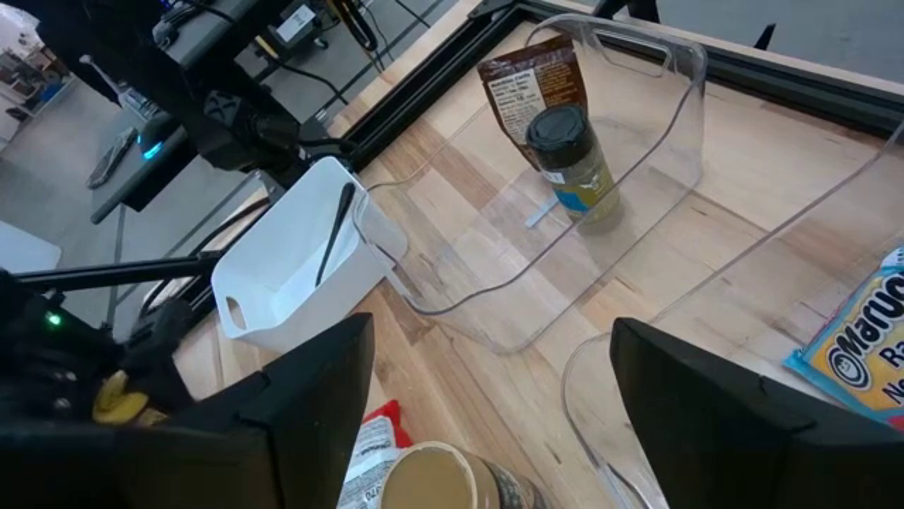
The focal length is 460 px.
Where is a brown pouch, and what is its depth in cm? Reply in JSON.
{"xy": [531, 78], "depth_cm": 36.4}
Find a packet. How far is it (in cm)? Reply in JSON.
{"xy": [849, 362], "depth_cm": 22.3}
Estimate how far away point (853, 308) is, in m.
0.216
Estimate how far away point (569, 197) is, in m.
0.353
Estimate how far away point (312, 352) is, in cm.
8.2
